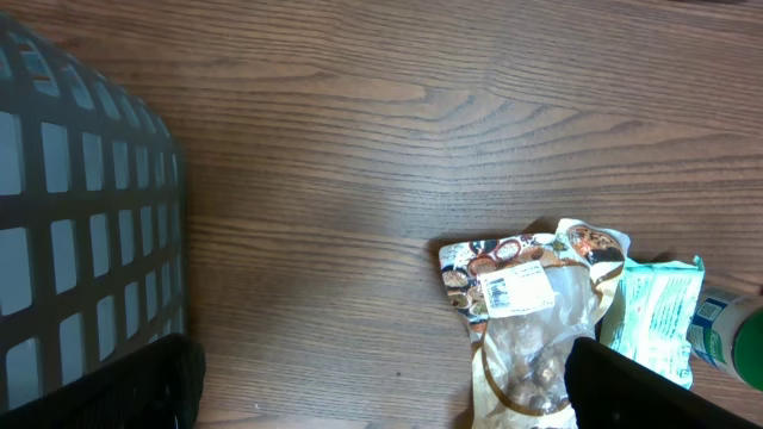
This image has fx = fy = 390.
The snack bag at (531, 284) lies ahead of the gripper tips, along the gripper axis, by 16.7 centimeters.
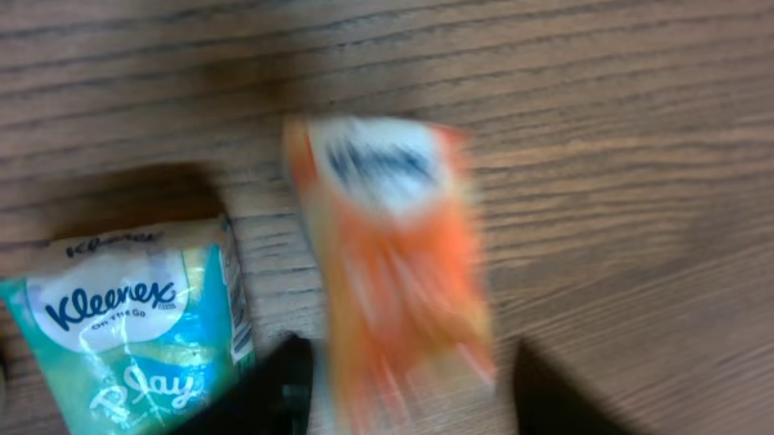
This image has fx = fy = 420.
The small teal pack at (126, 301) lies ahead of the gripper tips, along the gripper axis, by 1.8 centimeters.
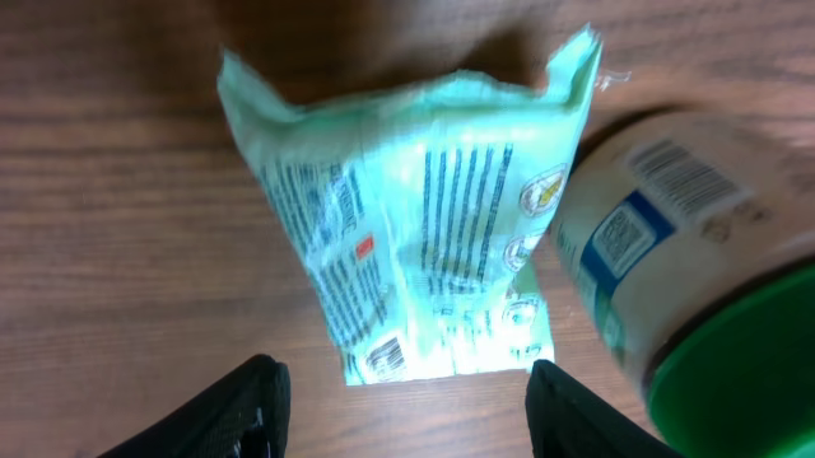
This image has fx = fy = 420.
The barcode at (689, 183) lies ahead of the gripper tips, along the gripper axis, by 1.9 centimeters.
